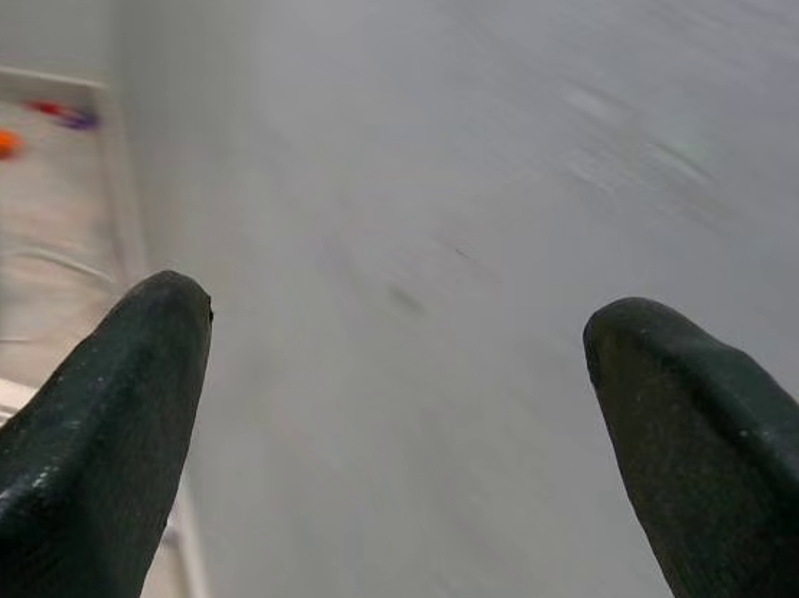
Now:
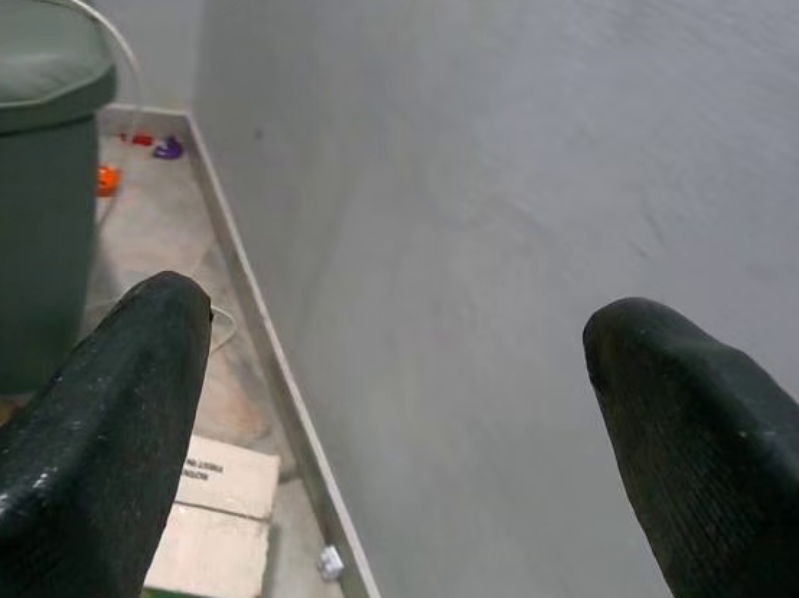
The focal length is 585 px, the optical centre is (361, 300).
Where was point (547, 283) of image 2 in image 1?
[269, 181]
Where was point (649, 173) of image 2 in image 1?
[318, 44]
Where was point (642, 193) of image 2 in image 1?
[315, 66]
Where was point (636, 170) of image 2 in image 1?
[312, 44]
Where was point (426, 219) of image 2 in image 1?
[211, 142]
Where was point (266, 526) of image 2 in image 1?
hidden
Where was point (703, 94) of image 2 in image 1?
out of view
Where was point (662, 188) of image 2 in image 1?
[325, 56]
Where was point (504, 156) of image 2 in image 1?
[247, 59]
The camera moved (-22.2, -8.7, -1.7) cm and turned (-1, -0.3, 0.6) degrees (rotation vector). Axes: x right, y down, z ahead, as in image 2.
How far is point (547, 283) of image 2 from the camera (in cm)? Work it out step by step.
In image 1: (269, 181)
Lens distortion: small
Without the rotation = (269, 181) rotated by (1, 0.3, -0.6) degrees = (271, 171)
Parallax in x = 271 - 547 = -276 px
Pixels from centre = 271 - 361 = -90 px
Depth = (focal length × move right - pixels from centre × move ahead) / parallax = (585 × (-22.2) - (-90) × (-1.7)) / (-276) = (-12987 - 153) / (-276) = -13140 / (-276) = 47.6 cm
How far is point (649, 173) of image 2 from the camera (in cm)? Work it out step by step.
In image 1: (318, 44)
Lens distortion: small
Without the rotation = (318, 44) rotated by (1, 0.3, -0.6) degrees = (318, 32)
Parallax in x = 318 - 649 = -331 px
Pixels from centre = 318 - 361 = -43 px
Depth = (focal length × move right - pixels from centre × move ahead) / parallax = (585 × (-22.2) - (-43) × (-1.7)) / (-331) = (-12987 - 73.1) / (-331) = -13060.1 / (-331) = 39.5 cm
